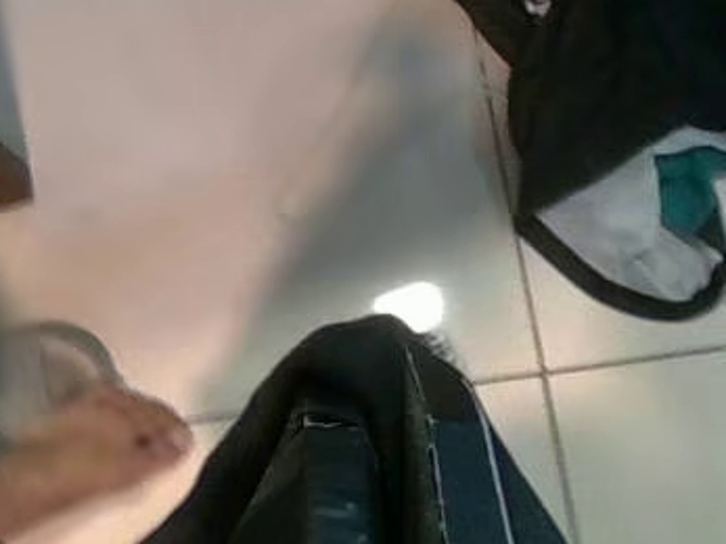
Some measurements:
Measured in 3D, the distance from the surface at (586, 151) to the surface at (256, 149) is 0.288m.
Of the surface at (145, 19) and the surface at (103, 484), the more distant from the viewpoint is the surface at (145, 19).
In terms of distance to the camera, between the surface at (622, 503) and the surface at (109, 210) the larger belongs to the surface at (109, 210).
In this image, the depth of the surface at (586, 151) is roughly 0.683m.
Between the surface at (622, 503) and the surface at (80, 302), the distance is 0.471m.
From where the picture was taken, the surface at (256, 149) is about 0.768m away.
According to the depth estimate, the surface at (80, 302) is 0.734m from the camera.
